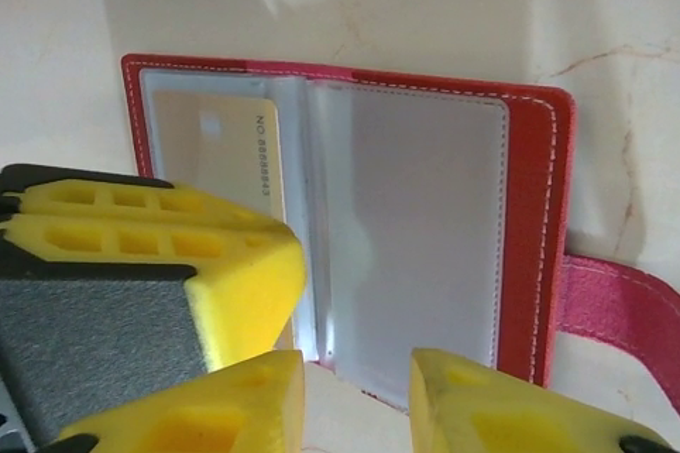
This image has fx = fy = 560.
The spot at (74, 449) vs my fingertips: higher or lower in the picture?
Lower.
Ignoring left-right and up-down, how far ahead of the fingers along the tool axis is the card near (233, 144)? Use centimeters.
8.7 centimeters.
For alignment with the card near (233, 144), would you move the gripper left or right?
Left.
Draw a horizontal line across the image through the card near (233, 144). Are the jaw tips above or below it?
Below.
